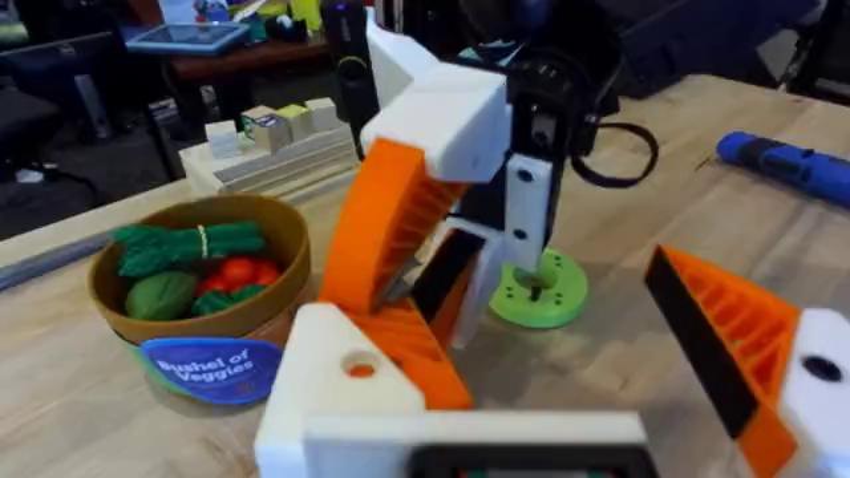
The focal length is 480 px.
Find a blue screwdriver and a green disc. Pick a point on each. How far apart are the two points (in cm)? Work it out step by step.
Blue screwdriver: at (784, 163), depth ≈ 54.1 cm
Green disc: at (538, 284), depth ≈ 40.8 cm
Difference across the image ≈ 33.2 cm
Depth difference = 54.1 − 40.8 = 13.3 cm
Total distance = √(difference across the image² + depth difference²) = √(33.2² + 13.3²) = 35.8 cm
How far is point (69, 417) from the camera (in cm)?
33.2
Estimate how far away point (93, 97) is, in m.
2.646
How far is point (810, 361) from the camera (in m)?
0.107
